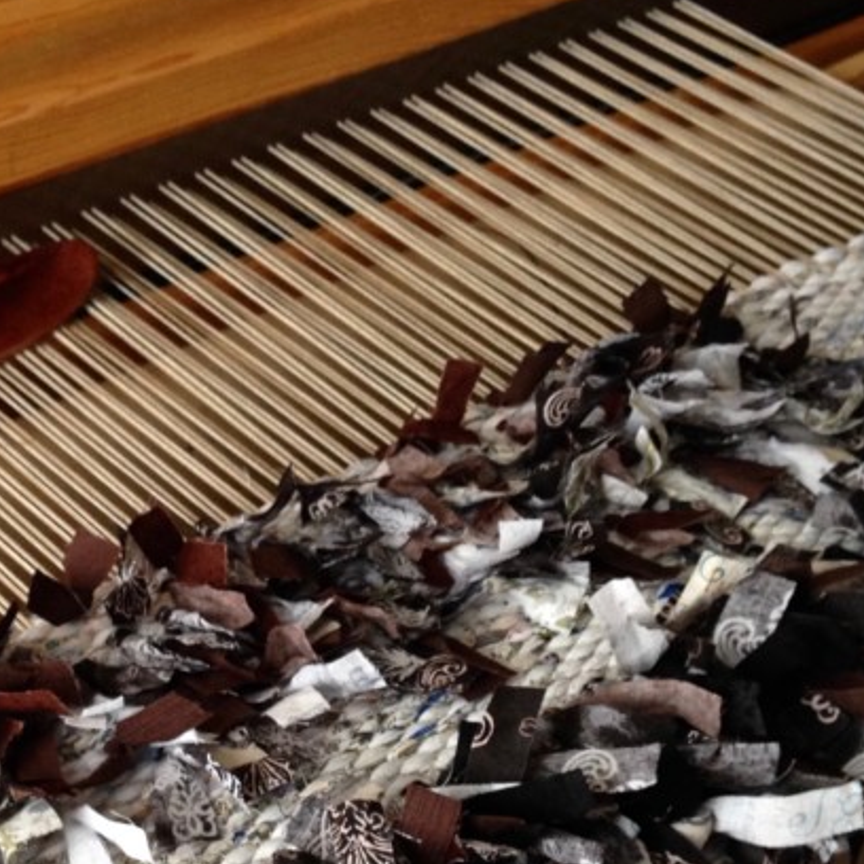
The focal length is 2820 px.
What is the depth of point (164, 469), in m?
1.157
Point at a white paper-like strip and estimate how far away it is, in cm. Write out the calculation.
Location: (788, 816)
Edge pixels: (714, 822), (860, 812)
Size in the image = √((860 − 714)² + (822 − 812)²) = 146 px
Physical size ≈ 5.2 cm
Depth = focal length × physical size ÷ size in the image = 2820 × 5.2 ÷ 146 = 100.4 cm
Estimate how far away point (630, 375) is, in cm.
113.9
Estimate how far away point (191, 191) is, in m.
1.309
